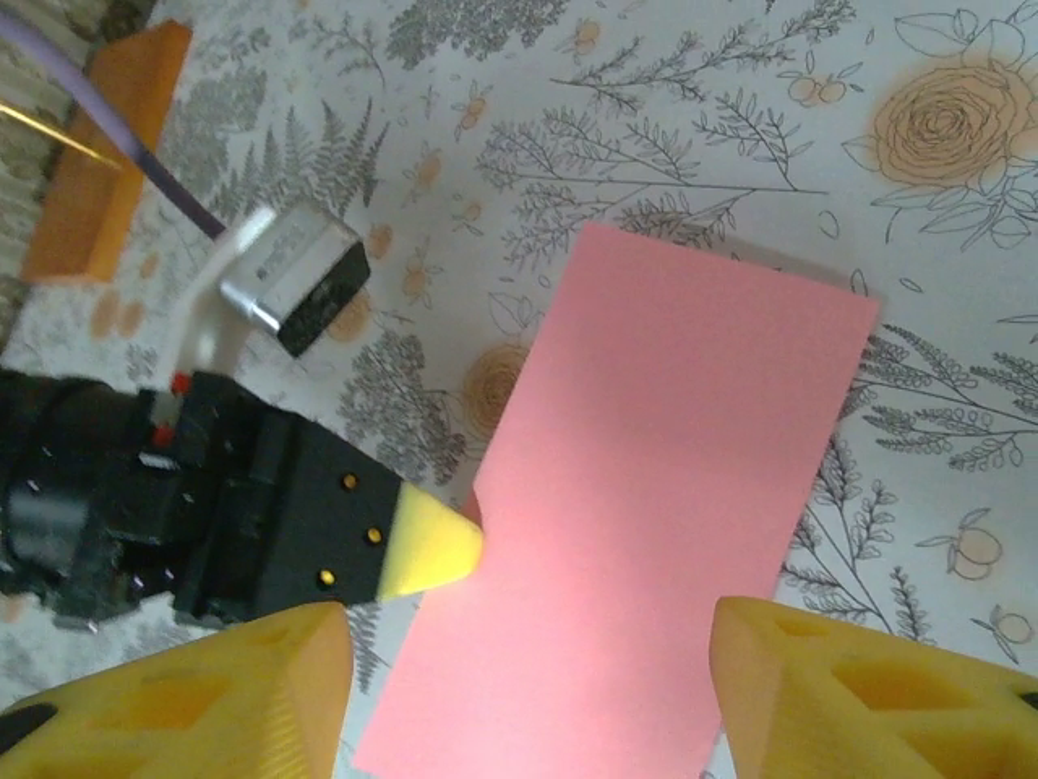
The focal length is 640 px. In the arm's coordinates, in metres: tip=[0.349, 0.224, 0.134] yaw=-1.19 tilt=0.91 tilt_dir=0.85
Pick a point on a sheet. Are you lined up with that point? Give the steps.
Sheet: pixel (665, 487)
Spot straight below the gripper: (733, 618)
Gap right in the picture ≈ -0.016 m
Gap up in the picture ≈ 0.042 m
Picture right, in the arm's axes = (cos(yaw), sin(yaw)) = (cos(-1.19), sin(-1.19)) = (0.372, -0.928)
Picture up, in the arm's axes = (-sin(yaw), cos(yaw)) = (0.928, 0.372)
Move = gap right * picture right + gap up * picture up = -0.016 * (0.372, -0.928) + 0.042 * (0.928, 0.372) = (0.033, 0.030) m
New position = tip + move = (0.349, 0.224) + (0.033, 0.030) = (0.382, 0.254) m
Distance to move = sqrt(0.033^2 + 0.030^2) = 0.045 m
Lined up (within 0.02 m)? 0.045 >= 0.02, so no
